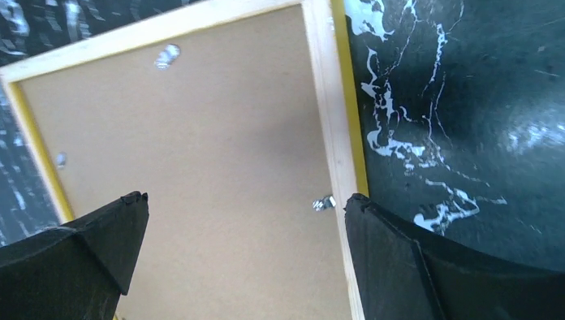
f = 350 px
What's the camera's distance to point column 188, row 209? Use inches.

About 11.6 inches.

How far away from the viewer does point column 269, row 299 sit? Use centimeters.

29.1 centimeters, roughly.

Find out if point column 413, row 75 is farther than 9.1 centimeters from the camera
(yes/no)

yes

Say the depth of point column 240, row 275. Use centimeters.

I'd say 29.8 centimeters.

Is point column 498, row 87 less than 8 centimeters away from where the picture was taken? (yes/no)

no

